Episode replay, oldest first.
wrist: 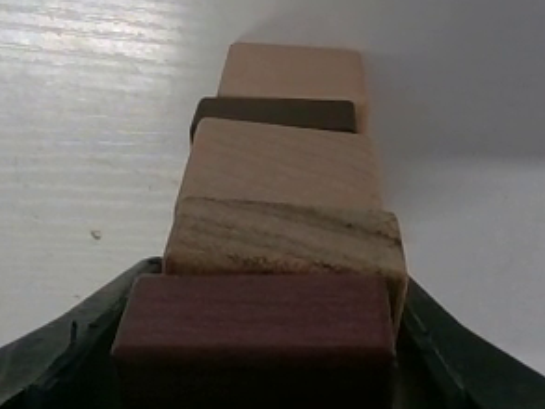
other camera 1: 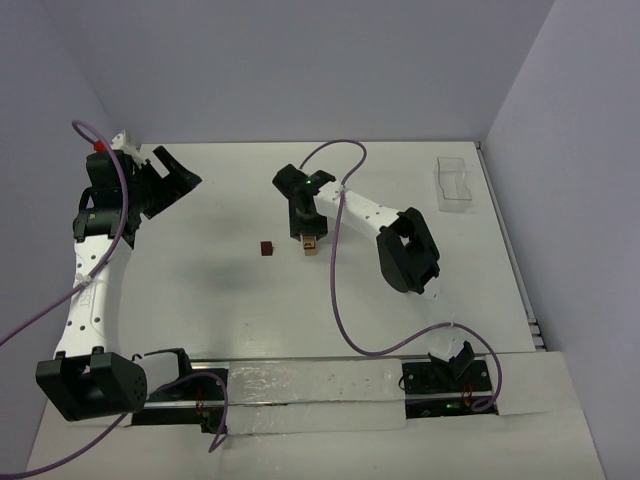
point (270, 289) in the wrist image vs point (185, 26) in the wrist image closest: Point (270, 289) in the wrist image.
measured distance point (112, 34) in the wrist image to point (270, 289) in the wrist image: 10.0 centimeters.
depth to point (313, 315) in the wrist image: 8.3 centimeters.
